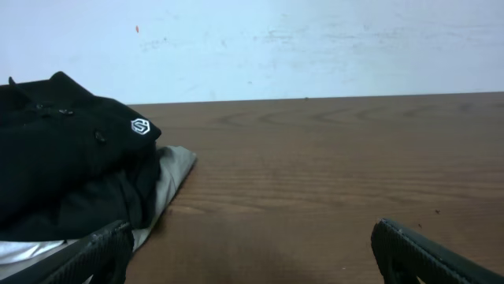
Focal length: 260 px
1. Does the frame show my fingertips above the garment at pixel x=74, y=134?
no
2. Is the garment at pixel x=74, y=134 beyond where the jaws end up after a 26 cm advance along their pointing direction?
no
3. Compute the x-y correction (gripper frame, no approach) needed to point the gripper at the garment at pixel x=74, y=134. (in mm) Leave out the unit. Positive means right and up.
[-162, -22]
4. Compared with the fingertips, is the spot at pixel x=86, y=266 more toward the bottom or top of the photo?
bottom
